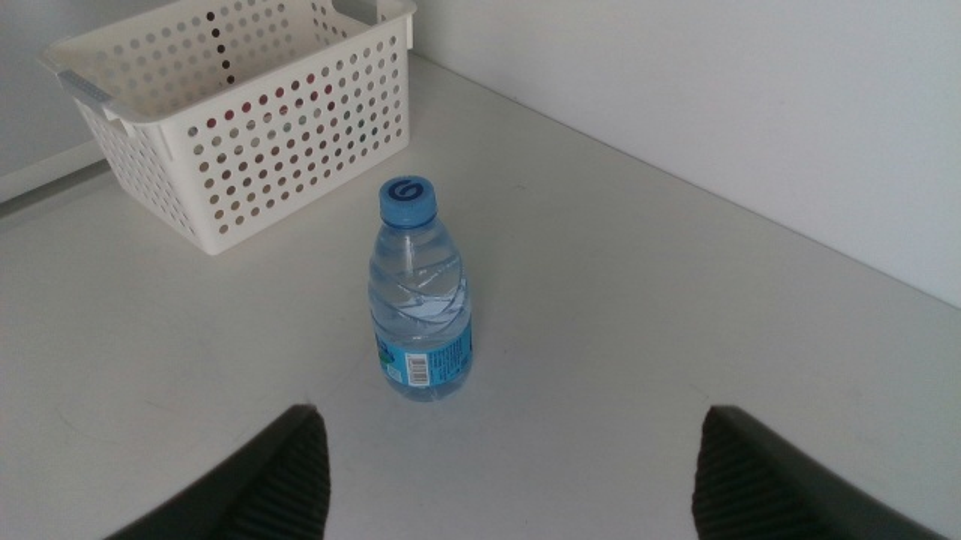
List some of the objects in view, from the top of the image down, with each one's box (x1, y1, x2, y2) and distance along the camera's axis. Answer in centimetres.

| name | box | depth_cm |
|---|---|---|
| white plastic basket | [44, 0, 416, 255] | 50.9 |
| clear plastic water bottle | [368, 177, 473, 402] | 40.4 |

